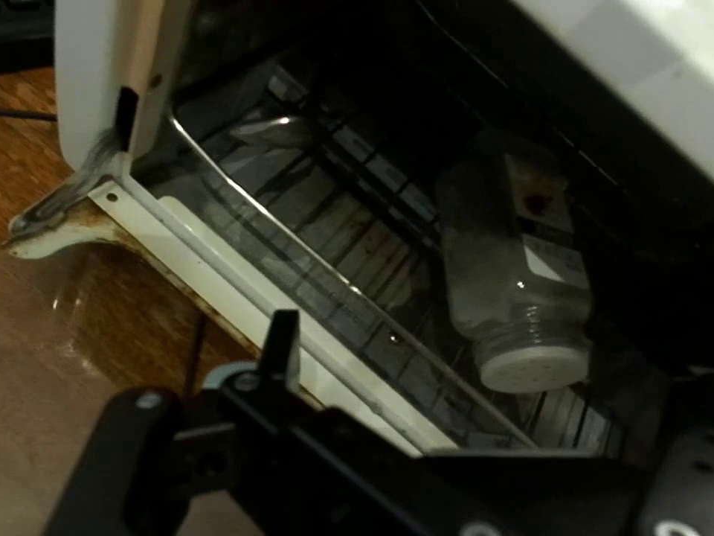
Input: What's the depth of the jar located at (485, 275) in this frame (mm)? Tell me briefly.
Output: 212 mm or so.
Input: What's the depth of the pale lid located at (533, 370) in this frame (mm)? Tell me briefly.
Output: Looks like 203 mm.
Input: From this vantage point, how far off is the spot at pixel (148, 284) (mm)? Tell me briefly.
Output: Close to 246 mm.
Input: How far away does the spot at pixel (158, 266) sit from the point where this was shot (mm)? Tell me briefly.
Output: I'd say 224 mm.
Input: How far does the camera sit from the spot at pixel (309, 368) (mm)? Tell me briefly.
Output: Its depth is about 232 mm.
